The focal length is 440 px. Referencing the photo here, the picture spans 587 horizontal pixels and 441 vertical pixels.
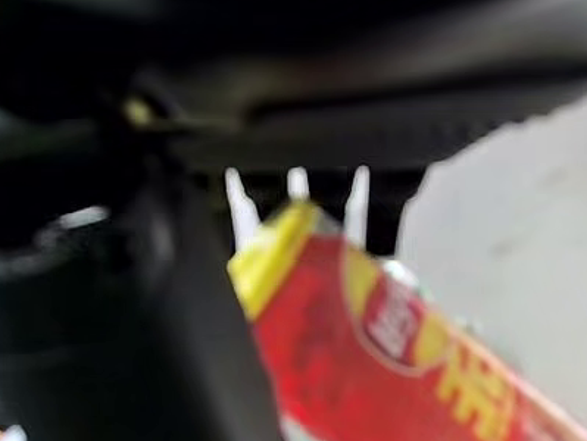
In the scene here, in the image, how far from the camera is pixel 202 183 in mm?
89

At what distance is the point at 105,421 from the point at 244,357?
26 millimetres

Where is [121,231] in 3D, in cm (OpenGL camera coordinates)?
(-2.7, -0.2, -7.1)

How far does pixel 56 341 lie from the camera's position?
69 mm

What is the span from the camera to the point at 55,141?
0.066 m

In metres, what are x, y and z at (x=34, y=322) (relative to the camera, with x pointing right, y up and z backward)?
(-0.039, -0.016, -0.069)

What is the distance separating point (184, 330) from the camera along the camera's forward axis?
7.4 centimetres

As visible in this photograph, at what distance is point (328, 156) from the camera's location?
7.6cm

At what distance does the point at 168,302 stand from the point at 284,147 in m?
0.032

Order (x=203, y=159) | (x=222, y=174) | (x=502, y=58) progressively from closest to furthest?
(x=502, y=58) < (x=203, y=159) < (x=222, y=174)

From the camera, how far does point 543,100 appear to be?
0.202ft

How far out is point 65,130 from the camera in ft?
0.214

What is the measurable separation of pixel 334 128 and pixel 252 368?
5.0cm

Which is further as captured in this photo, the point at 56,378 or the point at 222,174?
the point at 222,174

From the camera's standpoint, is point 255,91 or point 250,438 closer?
point 255,91

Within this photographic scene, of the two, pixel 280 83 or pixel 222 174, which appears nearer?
pixel 280 83

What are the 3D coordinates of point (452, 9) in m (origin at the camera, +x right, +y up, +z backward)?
(0.018, 0.024, -0.051)

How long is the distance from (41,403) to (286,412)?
96mm

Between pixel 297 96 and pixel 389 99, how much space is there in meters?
0.013

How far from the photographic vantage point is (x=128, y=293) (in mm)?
71

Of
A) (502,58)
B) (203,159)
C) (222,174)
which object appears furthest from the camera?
(222,174)

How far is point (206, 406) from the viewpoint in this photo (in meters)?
0.076
